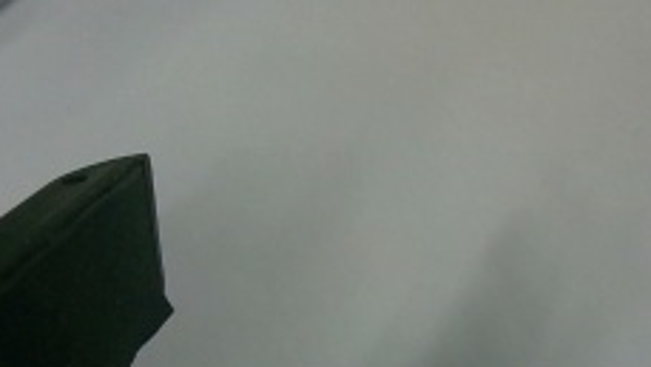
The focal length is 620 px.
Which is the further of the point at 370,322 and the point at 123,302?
the point at 370,322

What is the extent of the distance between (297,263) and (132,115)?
2.81 inches

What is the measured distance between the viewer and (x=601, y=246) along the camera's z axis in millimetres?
180

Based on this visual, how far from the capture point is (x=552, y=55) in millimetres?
219

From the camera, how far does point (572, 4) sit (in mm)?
234

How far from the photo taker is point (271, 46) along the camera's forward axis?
8.49 inches

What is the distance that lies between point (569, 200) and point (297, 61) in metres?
0.102

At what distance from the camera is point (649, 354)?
0.163 meters

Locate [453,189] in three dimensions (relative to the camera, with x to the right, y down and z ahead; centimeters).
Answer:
(4.0, 0.2, 18.9)

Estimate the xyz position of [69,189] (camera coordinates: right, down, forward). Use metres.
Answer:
(-0.032, 0.001, 0.083)

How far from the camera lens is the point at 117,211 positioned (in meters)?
0.083

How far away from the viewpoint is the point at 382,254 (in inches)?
6.97

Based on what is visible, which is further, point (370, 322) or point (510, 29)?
point (510, 29)

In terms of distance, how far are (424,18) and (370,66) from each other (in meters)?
0.033

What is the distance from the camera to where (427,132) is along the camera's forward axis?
0.655ft

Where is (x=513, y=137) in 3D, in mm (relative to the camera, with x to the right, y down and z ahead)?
(63, -15, 199)

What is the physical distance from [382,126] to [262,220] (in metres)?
0.050

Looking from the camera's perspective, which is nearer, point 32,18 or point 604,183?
point 604,183

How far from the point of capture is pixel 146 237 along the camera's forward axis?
8.8cm

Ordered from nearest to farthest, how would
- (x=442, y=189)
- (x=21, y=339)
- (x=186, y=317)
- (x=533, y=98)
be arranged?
(x=21, y=339), (x=186, y=317), (x=442, y=189), (x=533, y=98)

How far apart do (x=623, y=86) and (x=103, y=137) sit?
177mm

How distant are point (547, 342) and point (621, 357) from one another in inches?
0.83

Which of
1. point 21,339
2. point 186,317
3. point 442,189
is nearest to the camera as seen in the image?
point 21,339
